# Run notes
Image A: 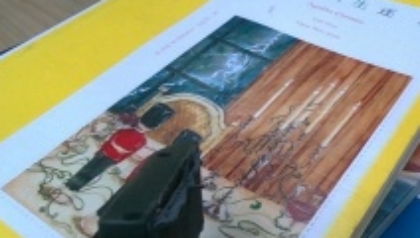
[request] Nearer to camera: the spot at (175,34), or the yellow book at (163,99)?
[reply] The yellow book at (163,99).
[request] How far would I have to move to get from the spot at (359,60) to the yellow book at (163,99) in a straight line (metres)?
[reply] 0.07 m.
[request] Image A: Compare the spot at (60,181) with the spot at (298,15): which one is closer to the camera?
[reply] The spot at (60,181).
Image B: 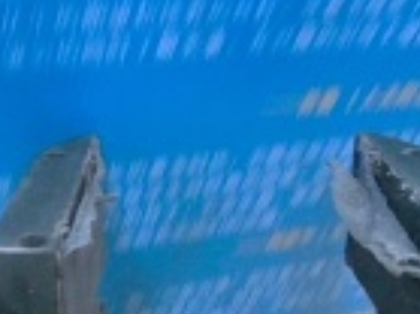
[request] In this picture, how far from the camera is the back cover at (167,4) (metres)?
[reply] 0.09 m.
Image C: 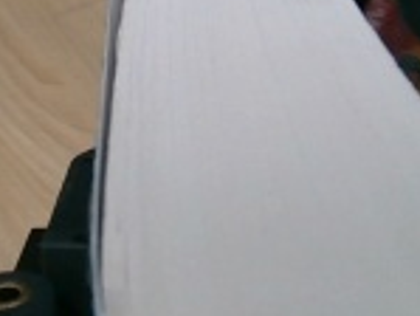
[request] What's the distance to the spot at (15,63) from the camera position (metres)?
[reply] 0.43 m.
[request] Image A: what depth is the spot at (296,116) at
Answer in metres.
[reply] 0.14 m.
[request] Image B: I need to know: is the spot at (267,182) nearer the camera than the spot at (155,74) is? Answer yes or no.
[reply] No.
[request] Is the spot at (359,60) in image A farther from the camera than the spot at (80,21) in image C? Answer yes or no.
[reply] No.
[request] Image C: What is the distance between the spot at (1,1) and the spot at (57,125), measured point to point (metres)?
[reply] 0.14 m.
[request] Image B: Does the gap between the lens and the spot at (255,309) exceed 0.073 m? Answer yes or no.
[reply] Yes.
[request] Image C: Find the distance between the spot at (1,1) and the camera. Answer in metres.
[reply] 0.47 m.
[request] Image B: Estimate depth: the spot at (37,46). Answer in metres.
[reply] 0.08 m.
